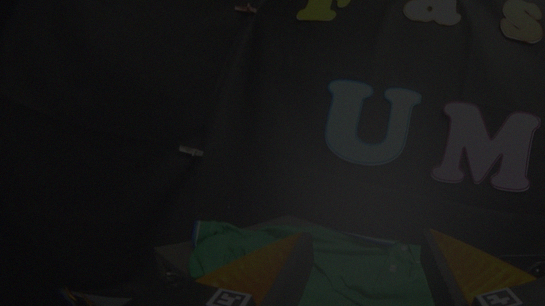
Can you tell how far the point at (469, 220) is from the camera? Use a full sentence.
From the lens, the point at (469, 220) is about 634 millimetres away.
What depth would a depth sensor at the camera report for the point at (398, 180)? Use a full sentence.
The estimated depth of the point at (398, 180) from the camera is 750 millimetres.
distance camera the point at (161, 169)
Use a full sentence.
The point at (161, 169) has a depth from the camera of 869 millimetres.
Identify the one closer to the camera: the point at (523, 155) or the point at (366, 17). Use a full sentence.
When the point at (523, 155) and the point at (366, 17) are compared by distance to the camera, the closer is the point at (523, 155).
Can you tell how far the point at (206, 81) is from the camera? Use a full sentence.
In this image, the depth of the point at (206, 81) is roughly 946 millimetres.
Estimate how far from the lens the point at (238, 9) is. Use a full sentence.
The distance between the lens and the point at (238, 9) is 944 millimetres.
